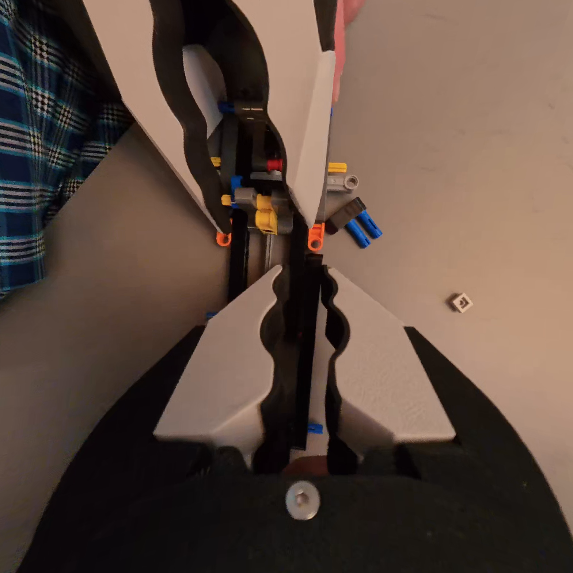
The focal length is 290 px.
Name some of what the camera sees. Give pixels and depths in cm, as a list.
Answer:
- long black beam [303,329]: 15.5 cm

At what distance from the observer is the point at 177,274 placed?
0.165 metres

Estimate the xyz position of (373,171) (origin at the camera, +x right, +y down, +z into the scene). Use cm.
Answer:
(4.9, -6.3, 16.1)

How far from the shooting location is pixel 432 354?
0.264ft

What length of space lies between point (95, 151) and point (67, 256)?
2.34 inches

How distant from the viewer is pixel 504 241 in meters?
0.154

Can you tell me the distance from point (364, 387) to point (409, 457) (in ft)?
0.060

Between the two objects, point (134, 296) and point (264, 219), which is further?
point (134, 296)

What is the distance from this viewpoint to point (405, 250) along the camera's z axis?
0.158m

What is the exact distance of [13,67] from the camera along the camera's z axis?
11.1cm

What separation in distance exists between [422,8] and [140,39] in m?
0.154

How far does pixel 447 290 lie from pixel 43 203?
0.701 feet

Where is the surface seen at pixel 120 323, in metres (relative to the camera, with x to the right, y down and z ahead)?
(-0.089, 0.021, 0.166)

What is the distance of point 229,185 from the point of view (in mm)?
160

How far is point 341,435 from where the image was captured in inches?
2.96

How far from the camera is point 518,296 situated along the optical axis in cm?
15.3

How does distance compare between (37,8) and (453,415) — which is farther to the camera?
(37,8)
